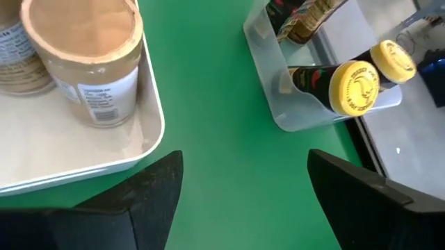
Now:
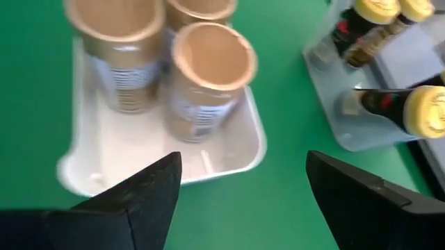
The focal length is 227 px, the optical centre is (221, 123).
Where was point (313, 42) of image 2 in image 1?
[252, 15]
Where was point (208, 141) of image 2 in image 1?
[125, 126]
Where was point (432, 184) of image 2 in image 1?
[365, 160]
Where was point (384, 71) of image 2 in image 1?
[326, 49]
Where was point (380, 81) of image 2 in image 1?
[322, 57]
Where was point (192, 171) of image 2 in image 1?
[103, 161]
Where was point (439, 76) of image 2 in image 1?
[368, 51]
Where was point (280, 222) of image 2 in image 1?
[207, 210]
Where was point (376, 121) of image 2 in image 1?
[306, 100]
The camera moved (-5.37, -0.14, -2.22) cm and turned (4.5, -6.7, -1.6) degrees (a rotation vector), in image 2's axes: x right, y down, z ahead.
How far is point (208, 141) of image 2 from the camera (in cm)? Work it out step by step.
Same point in image 1: (125, 126)
Lens distortion: small
With the camera's turn undone = (125, 126) rotated by (-4.5, 6.7, 1.6) degrees = (154, 141)
Disparity in x = 154 − 208 = -54 px
Pixels from centre = 154 − 221 = -67 px
Depth = (focal length × move right − pixels from centre × move ahead) ÷ disparity = (227 × (-5.37) − (-67) × (-2.22)) ÷ (-54) = (-1218.99 − 148.74) ÷ (-54) = -1367.73 ÷ (-54) = 25.3 cm
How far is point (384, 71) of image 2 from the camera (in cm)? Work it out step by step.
Same point in image 1: (326, 49)
Lens distortion: small
With the camera's turn undone = (326, 49) rotated by (-4.5, 6.7, 1.6) degrees = (359, 68)
Disparity in x = 359 − 384 = -25 px
Pixels from centre = 359 − 221 = 138 px
Depth = (focal length × move right − pixels from centre × move ahead) ÷ disparity = (227 × (-5.37) − 138 × (-2.22)) ÷ (-25) = (-1218.99 − (-306.36)) ÷ (-25) = -912.63 ÷ (-25) = 36.5 cm
